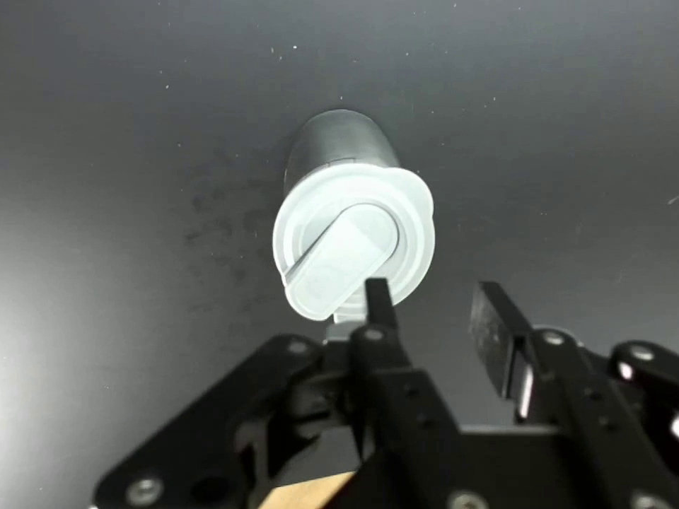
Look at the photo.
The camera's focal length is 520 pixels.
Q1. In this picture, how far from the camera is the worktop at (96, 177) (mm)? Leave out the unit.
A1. 499

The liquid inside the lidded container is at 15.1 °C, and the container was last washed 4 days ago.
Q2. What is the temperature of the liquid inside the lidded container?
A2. The liquid inside the lidded container is at 15.1 °C.

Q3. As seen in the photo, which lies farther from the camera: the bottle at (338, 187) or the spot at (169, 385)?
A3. spot at (169, 385)

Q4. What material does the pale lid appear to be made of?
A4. Plastic

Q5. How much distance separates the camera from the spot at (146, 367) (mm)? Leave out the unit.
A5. 580

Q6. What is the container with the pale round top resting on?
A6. The container is resting on a dark, flat surface.

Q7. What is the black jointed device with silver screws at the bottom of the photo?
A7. A robot gripper

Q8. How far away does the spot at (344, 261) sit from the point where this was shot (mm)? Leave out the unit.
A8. 275

